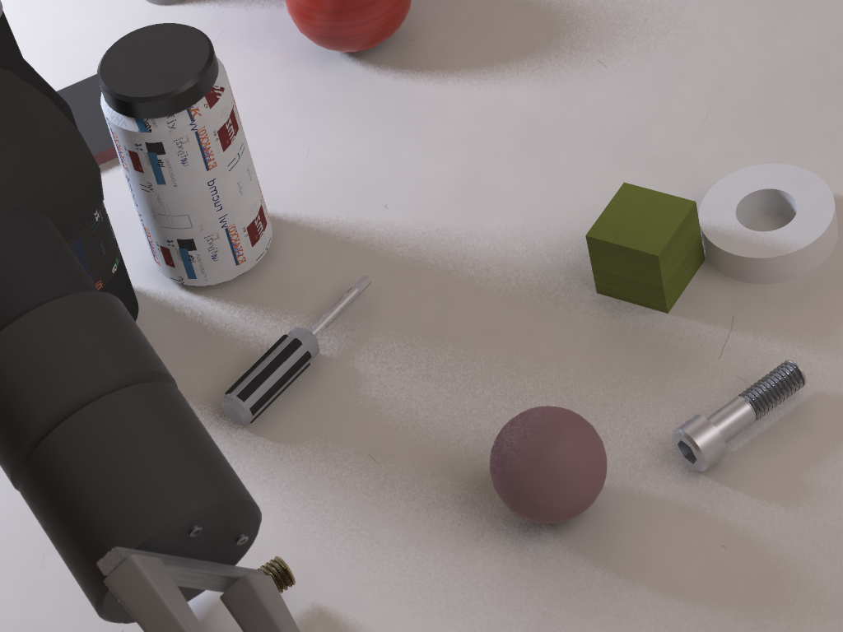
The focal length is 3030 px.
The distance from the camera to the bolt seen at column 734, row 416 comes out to 1.48 meters.
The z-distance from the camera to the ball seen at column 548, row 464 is 1.43 meters.
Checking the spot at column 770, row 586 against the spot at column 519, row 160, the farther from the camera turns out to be the spot at column 519, row 160.
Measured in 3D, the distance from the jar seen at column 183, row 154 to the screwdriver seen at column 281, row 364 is 0.12 meters.
